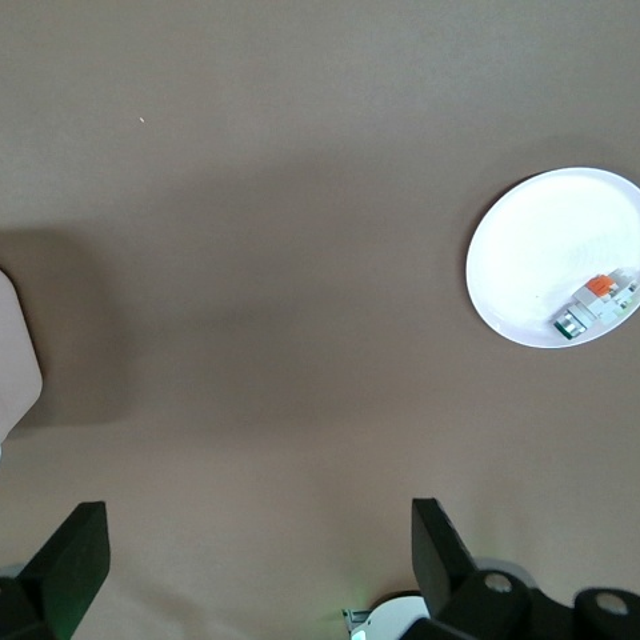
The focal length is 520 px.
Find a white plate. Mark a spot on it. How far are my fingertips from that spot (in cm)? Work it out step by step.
Where the fingertips would meet: pixel (259, 509), depth ≈ 16.4 cm
White plate: pixel (571, 226), depth ≈ 50.8 cm
Forward = object depth - fingertip depth = 50.8 - 16.4 = 34.4 cm
Right of the fingertips ≈ 28.6 cm
Down from the fingertips ≈ -15.5 cm
Straight-line distance = √(forward² + right² + down²) = √(34.4² + 28.6² + (-15.5)²) = 47.3 cm
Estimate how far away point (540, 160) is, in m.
0.493
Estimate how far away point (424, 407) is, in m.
0.608
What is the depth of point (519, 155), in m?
0.493
